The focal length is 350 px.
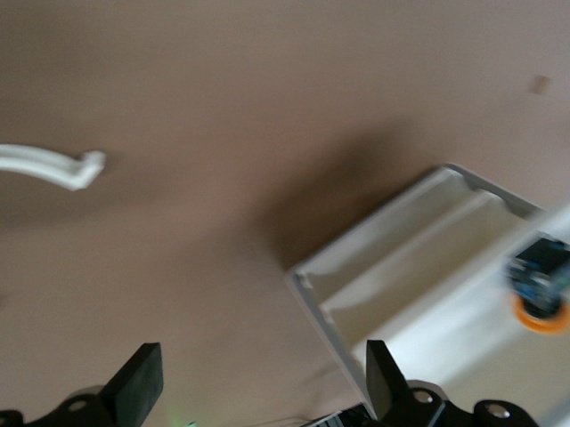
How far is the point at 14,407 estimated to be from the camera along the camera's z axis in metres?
0.39

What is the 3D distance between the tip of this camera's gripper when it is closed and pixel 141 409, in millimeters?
58

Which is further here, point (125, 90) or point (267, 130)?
point (267, 130)

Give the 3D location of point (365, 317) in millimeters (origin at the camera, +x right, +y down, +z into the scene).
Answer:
(92, 119, 409)

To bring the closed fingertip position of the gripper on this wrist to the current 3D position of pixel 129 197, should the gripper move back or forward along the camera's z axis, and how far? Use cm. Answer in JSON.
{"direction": "forward", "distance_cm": 15.2}

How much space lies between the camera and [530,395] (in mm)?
314

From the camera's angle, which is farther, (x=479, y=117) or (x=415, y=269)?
(x=479, y=117)

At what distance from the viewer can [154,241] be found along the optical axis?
0.35 m

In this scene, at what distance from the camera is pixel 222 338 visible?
0.48m

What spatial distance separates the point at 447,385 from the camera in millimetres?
344

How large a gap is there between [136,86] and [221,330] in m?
0.33

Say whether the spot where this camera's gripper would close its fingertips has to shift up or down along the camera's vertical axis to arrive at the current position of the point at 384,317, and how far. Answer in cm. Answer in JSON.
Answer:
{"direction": "down", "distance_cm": 5.4}

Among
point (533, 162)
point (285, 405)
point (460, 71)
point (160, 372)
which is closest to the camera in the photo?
point (160, 372)

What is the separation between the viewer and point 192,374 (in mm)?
498

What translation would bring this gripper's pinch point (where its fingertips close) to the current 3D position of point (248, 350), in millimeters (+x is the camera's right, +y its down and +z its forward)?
(-50, 142, 362)

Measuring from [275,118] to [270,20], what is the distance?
0.281 feet

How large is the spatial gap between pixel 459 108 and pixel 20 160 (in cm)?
47.0

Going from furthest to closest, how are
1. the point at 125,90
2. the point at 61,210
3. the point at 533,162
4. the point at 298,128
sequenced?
1. the point at 533,162
2. the point at 298,128
3. the point at 61,210
4. the point at 125,90

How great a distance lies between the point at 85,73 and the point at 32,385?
0.35 meters

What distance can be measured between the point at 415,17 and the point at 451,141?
185 millimetres

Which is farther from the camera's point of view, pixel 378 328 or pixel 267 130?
pixel 378 328

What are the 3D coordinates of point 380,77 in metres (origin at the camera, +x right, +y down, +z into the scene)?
(0.099, -0.149, 0.366)

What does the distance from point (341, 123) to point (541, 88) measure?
0.34 m

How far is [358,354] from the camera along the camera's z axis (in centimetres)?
35.3

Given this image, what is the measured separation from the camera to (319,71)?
33.1cm

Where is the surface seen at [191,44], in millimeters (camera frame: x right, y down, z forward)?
(-77, -138, 272)

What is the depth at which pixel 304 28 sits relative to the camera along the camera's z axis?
0.30 m
